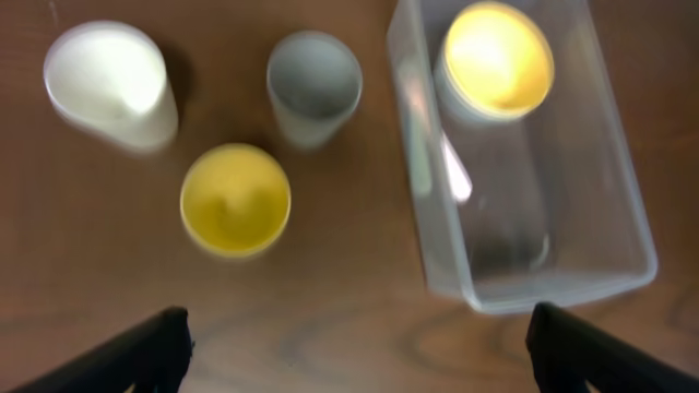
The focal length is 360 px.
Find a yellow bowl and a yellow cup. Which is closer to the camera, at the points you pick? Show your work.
Yellow bowl: at (498, 58), depth ≈ 39.6 cm
Yellow cup: at (236, 190), depth ≈ 32.4 cm
Compare the depths: 32.4 < 39.6
Closer: yellow cup
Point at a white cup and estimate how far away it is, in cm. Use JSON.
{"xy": [105, 75], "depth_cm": 28.7}
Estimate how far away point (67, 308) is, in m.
0.288
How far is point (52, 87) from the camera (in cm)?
24.9
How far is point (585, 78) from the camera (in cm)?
35.0
